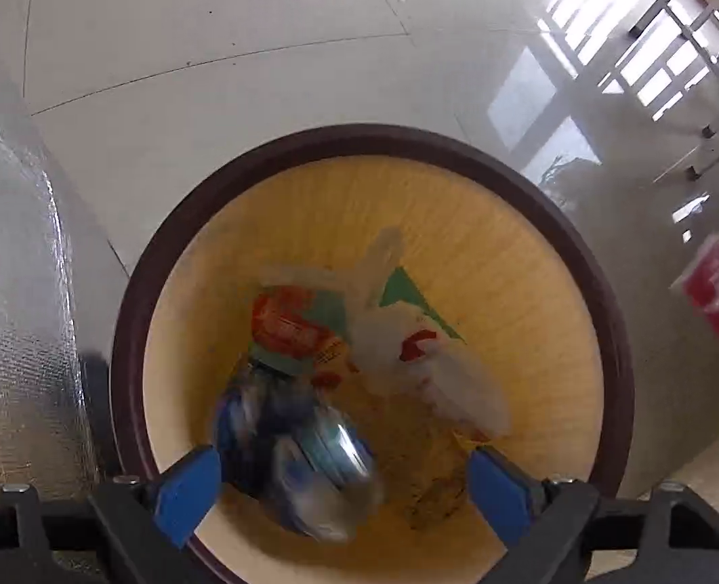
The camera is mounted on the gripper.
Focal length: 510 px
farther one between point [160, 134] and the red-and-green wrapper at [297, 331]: point [160, 134]
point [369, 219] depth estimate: 29.3 cm
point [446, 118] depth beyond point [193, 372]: 65.2 cm
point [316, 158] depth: 23.9 cm
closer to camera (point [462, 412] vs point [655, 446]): point [462, 412]
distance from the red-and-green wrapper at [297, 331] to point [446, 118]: 73.3 cm
